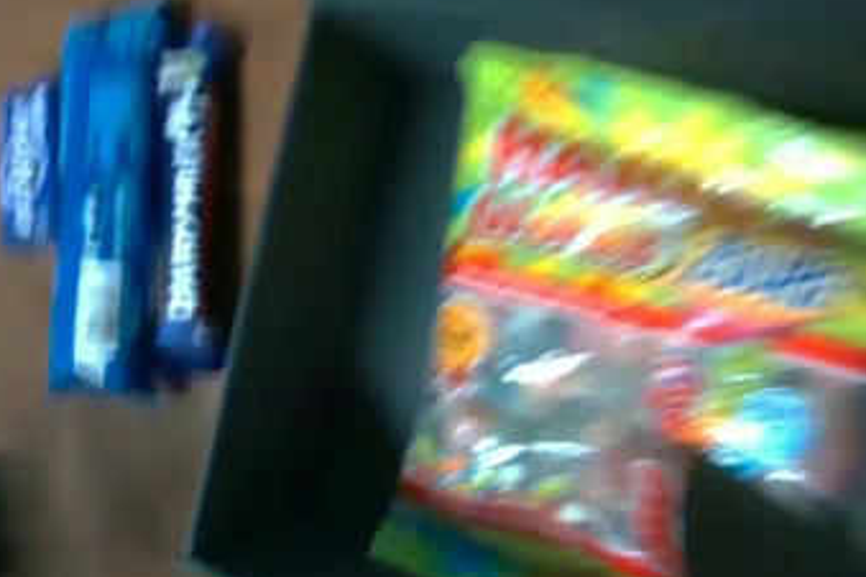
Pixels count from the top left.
- Does the end effector have to travel left to line up with the gummy packet at (701,238)?
A) No B) Yes
- A) No
- How far must you still advance to be level with the gummy packet at (701,238)?
A) 3.0 inches B) 10.9 inches C) 5.8 inches
- C) 5.8 inches
